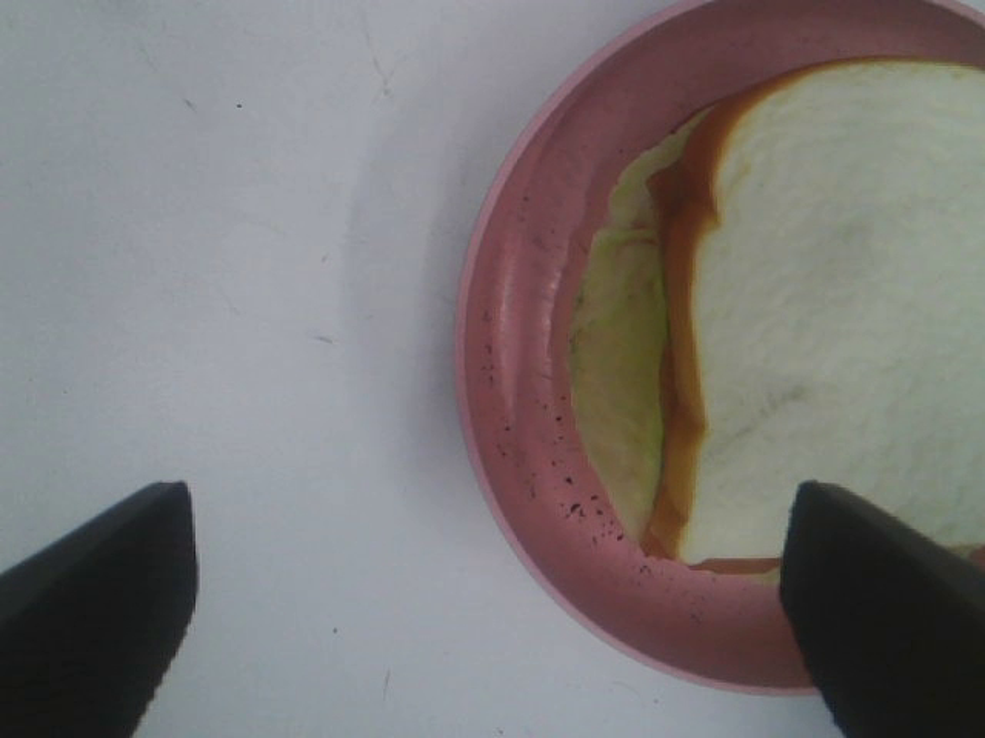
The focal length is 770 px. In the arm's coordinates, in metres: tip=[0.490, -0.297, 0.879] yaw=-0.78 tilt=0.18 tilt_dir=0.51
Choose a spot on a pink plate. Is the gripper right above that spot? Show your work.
Pink plate: pixel (713, 629)
Going straight down, the gripper lands at: (464, 373)
Gap right in the image ≈ 0.080 m
Gap up in the image ≈ -0.085 m
Image right, in the arm's axes = (cos(yaw), sin(yaw)) = (cos(-0.78), sin(-0.78)) = (0.711, -0.703)
Image up, in the arm's axes = (-sin(yaw), cos(yaw)) = (0.703, 0.711)
Move = gap right * image right + gap up * image up = 0.080 * (0.711, -0.703) + (-0.085) * (0.703, 0.711) = (-0.003, -0.117) m
Goal = tip + move = (0.490, -0.297) + (-0.003, -0.117) = (0.487, -0.414) m
Length of the move = sqrt((-0.003)^2 + (-0.117)^2) = 0.117 m
Lined up (within 0.02 m)? 0.117 >= 0.02, so no
